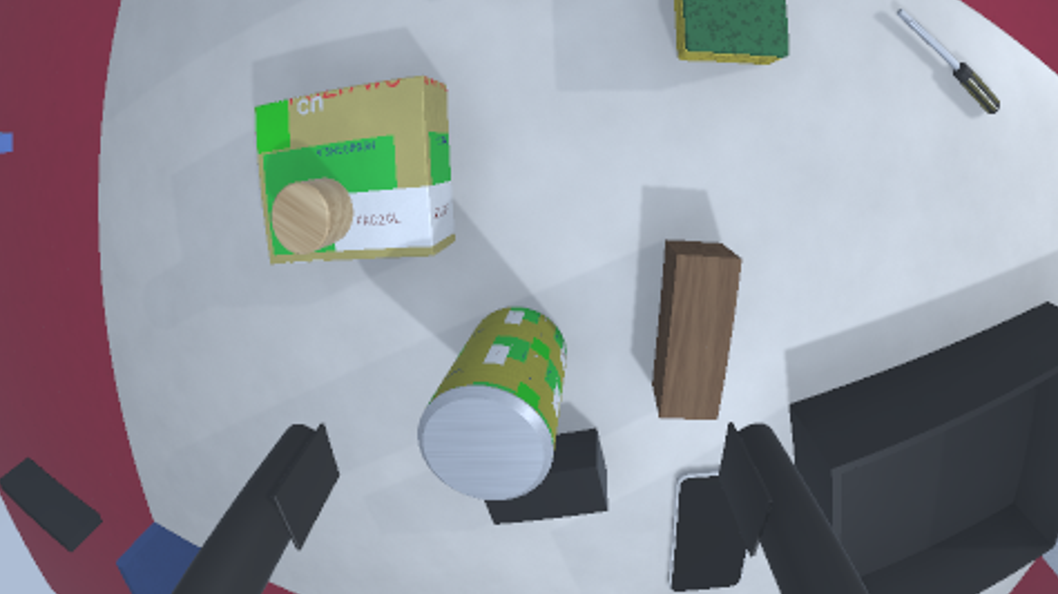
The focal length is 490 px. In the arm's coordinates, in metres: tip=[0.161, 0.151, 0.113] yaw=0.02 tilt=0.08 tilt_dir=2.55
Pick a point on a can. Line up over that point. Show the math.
Can: pixel (498, 407)
Where the gripper would land: (568, 259)
Gap right in the image ~ -0.025 m
Gap up in the image ~ -0.039 m
Image right, in the arm's axes = (cos(yaw), sin(yaw)) = (cos(0.02), sin(0.02)) = (1.000, 0.020)
Image up, in the arm's axes = (-sin(yaw), cos(yaw)) = (-0.020, 1.000)
Move = gap right * image right + gap up * image up = -0.025 * (1.000, 0.020) + (-0.039) * (-0.020, 1.000) = (-0.024, -0.040) m
New position = tip + move = (0.161, 0.151) + (-0.024, -0.040) = (0.137, 0.111) m
Distance to move = sqrt((-0.024)**2 + (-0.040)**2) = 0.047 m
Already lined up (within 0.02 m)? 0.047 >= 0.02, so no
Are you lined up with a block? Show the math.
Block: pixel (695, 329)
Where the gripper would land: (568, 259)
Gap right in the image ~ 0.074 m
Gap up in the image ~ -0.029 m
Image right, in the arm's axes = (cos(yaw), sin(yaw)) = (cos(0.02), sin(0.02)) = (1.000, 0.020)
Image up, in the arm's axes = (-sin(yaw), cos(yaw)) = (-0.020, 1.000)
Move = gap right * image right + gap up * image up = 0.074 * (1.000, 0.020) + (-0.029) * (-0.020, 1.000) = (0.075, -0.028) m
New position = tip + move = (0.161, 0.151) + (0.075, -0.028) = (0.236, 0.123) m
Distance to move = sqrt(0.075**2 + (-0.028)**2) = 0.080 m
Lined up (within 0.02 m)? 0.080 >= 0.02, so no
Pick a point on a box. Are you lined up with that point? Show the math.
Box: pixel (369, 159)
Where the gripper would land: (568, 259)
Gap right in the image ~ -0.110 m
Gap up in the image ~ 0.070 m
Image right, in the arm's axes = (cos(yaw), sin(yaw)) = (cos(0.02), sin(0.02)) = (1.000, 0.020)
Image up, in the arm's axes = (-sin(yaw), cos(yaw)) = (-0.020, 1.000)
Move = gap right * image right + gap up * image up = -0.110 * (1.000, 0.020) + 0.070 * (-0.020, 1.000) = (-0.111, 0.068) m
New position = tip + move = (0.161, 0.151) + (-0.111, 0.068) = (0.050, 0.219) m
Distance to move = sqrt((-0.111)**2 + 0.068**2) = 0.130 m
Lined up (within 0.02 m)? 0.130 >= 0.02, so no
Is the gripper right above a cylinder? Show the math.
Cylinder: pixel (311, 215)
Where the gripper would land: (568, 259)
Gap right in the image ~ -0.132 m
Gap up in the image ~ 0.044 m
Image right, in the arm's axes = (cos(yaw), sin(yaw)) = (cos(0.02), sin(0.02)) = (1.000, 0.020)
Image up, in the arm's axes = (-sin(yaw), cos(yaw)) = (-0.020, 1.000)
Move = gap right * image right + gap up * image up = -0.132 * (1.000, 0.020) + 0.044 * (-0.020, 1.000) = (-0.133, 0.041) m
New position = tip + move = (0.161, 0.151) + (-0.133, 0.041) = (0.028, 0.192) m
Distance to move = sqrt((-0.133)**2 + 0.041**2) = 0.139 m
Lined up (within 0.02 m)? 0.139 >= 0.02, so no
